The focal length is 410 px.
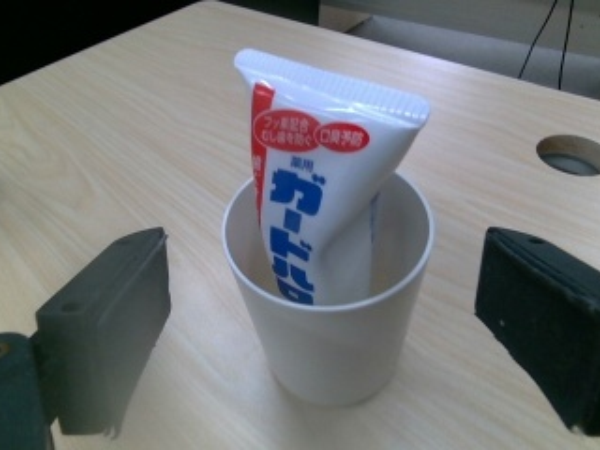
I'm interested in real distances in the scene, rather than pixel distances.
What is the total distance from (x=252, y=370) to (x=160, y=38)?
0.49m

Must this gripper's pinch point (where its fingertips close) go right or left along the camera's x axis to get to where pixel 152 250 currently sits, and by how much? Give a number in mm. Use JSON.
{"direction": "left", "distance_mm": 36}

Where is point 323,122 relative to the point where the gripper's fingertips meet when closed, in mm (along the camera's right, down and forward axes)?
(1, -33, -5)

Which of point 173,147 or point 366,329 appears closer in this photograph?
point 366,329

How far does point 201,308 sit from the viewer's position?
0.791ft

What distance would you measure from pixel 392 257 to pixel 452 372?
71 mm

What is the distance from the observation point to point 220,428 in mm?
194

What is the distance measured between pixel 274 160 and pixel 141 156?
0.27 meters

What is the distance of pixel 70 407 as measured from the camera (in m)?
0.07

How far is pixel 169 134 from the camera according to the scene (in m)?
0.37

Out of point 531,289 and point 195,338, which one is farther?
point 195,338

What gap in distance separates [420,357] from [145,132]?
12.18 inches

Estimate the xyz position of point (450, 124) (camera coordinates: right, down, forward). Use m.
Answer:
(0.126, -0.084, 0.344)

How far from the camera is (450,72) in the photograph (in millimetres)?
403

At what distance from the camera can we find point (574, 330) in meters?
0.07

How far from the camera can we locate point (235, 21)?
1.801ft

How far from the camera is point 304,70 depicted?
11.4 centimetres

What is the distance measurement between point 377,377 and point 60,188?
29.7 centimetres

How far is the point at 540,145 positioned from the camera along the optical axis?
32.2 cm

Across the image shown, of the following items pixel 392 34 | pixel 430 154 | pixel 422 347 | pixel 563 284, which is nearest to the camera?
pixel 563 284

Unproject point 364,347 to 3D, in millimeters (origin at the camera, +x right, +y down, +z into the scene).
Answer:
(23, 43, 145)

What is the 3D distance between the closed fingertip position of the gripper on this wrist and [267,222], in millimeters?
30

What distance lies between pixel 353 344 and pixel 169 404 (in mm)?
117

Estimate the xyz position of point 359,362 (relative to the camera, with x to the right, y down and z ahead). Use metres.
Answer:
(0.022, 0.052, 0.156)

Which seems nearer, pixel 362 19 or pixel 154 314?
pixel 154 314

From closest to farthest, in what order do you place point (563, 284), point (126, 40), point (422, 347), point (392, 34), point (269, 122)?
point (563, 284), point (269, 122), point (422, 347), point (126, 40), point (392, 34)

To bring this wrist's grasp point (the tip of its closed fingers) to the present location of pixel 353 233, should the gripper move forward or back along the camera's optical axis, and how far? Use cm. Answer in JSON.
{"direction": "forward", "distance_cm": 2.3}
